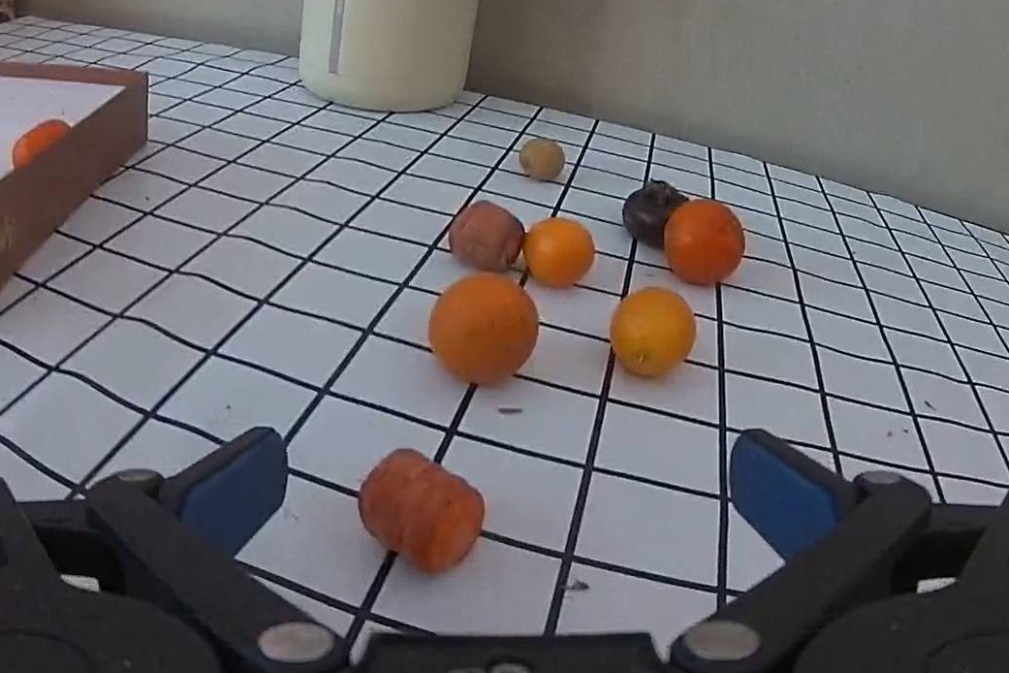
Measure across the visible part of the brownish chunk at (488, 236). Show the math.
Actual size ≈ 3.5 cm
Edges: (449, 230), (523, 243)
Size in pixels = √((523 − 449)² + (243 − 230)²) = 75 px
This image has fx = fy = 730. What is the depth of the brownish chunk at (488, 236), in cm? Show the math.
Depth = focal length × actual size ÷ size in pixels = 730 × 3.5 ÷ 75 = 34.1 cm
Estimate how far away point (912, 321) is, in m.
0.372
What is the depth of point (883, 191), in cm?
59.2
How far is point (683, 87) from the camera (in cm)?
60.3
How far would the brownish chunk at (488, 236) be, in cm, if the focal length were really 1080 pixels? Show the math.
Depth = focal length × actual size ÷ size in pixels = 1080 × 3.5 ÷ 75 = 50.4 cm
